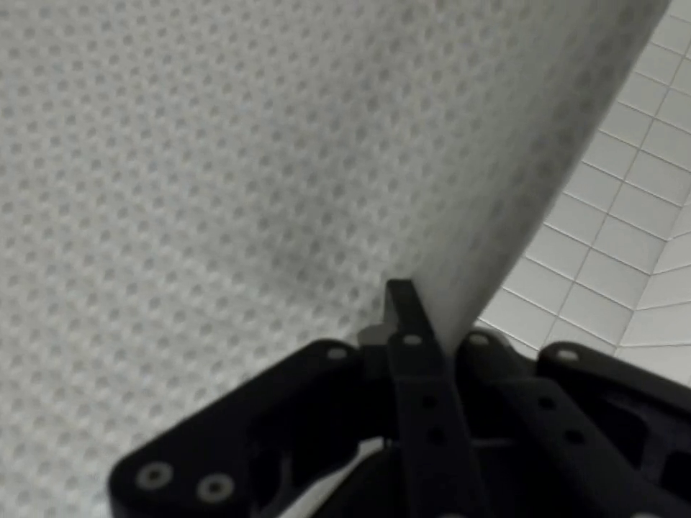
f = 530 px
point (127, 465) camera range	3 in
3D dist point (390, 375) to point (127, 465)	2 in
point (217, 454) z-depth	3 in
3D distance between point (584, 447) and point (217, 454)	2 in
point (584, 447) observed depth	3 in
